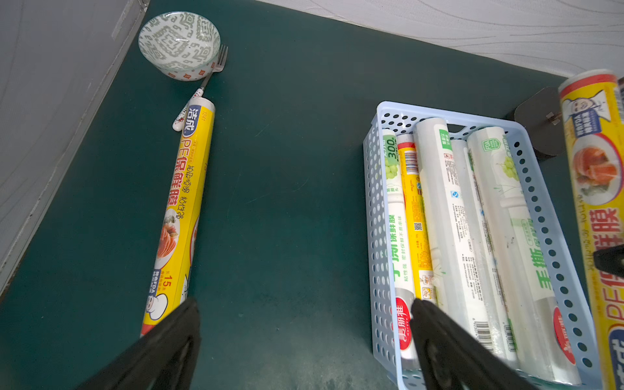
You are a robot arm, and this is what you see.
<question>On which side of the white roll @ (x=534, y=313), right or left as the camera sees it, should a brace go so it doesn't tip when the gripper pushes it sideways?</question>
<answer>right</answer>
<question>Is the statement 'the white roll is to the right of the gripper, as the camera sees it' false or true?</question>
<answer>true</answer>
